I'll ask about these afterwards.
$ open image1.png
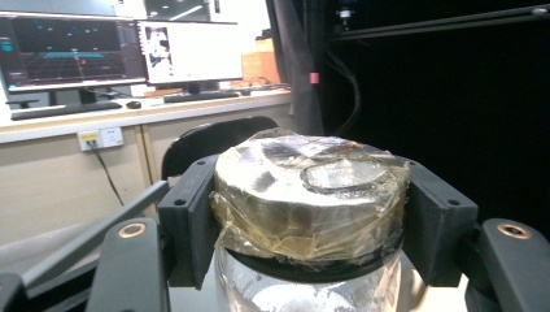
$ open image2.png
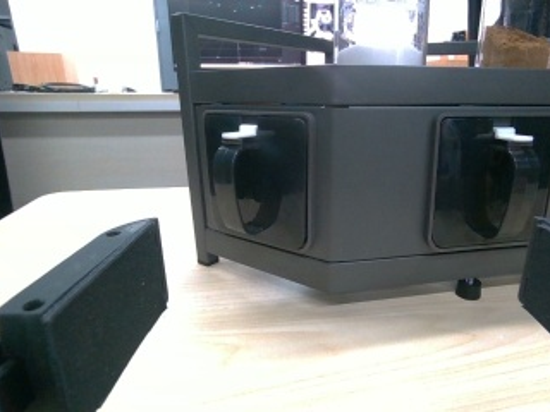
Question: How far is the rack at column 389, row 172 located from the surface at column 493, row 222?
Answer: 0.06 metres

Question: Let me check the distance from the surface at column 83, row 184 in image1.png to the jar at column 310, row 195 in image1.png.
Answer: 1.61 metres

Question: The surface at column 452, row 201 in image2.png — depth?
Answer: 0.18 metres

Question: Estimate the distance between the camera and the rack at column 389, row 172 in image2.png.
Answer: 0.18 metres

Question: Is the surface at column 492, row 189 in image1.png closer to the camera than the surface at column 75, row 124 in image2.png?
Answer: yes

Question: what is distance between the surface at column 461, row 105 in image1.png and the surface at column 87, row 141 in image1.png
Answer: 1.69 metres

